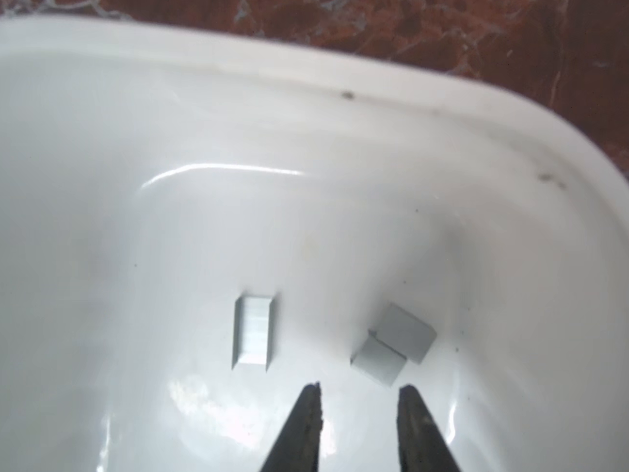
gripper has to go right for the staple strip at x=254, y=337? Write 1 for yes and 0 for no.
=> 0
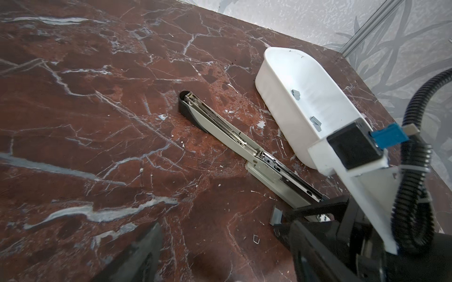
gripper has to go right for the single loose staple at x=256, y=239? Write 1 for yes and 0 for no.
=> 1
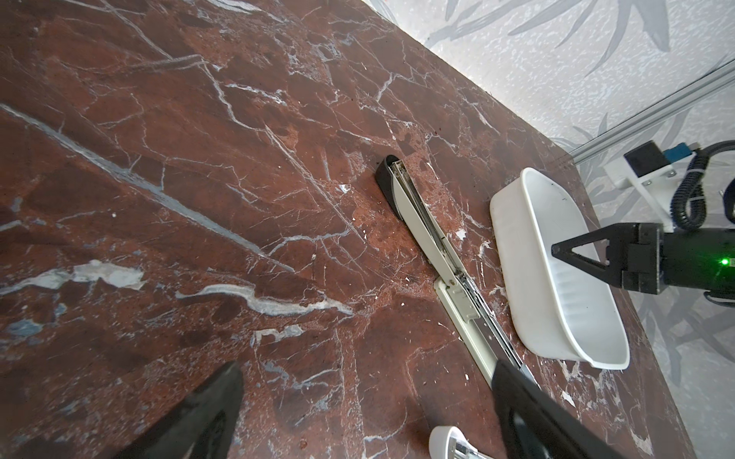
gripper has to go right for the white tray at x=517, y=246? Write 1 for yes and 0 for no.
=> 1
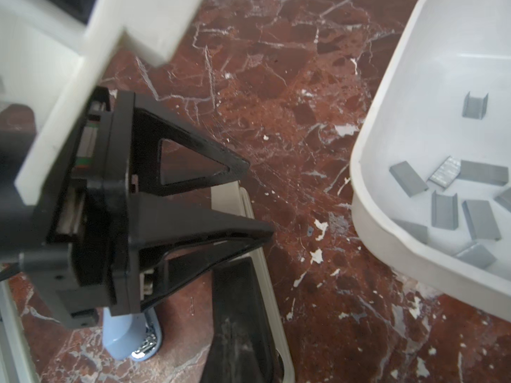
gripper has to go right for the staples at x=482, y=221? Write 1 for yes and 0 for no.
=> 1
